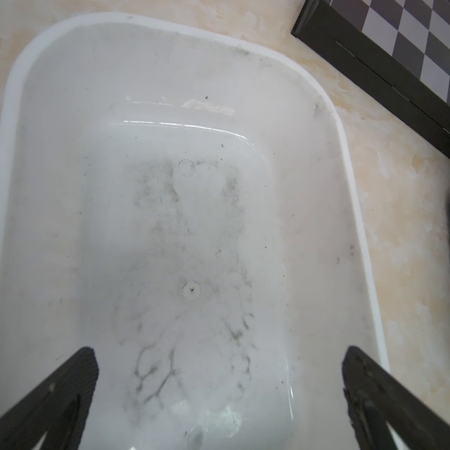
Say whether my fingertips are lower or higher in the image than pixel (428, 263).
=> lower
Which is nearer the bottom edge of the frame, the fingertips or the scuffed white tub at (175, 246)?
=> the fingertips
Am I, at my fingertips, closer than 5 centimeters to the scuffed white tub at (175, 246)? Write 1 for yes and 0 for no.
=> 0
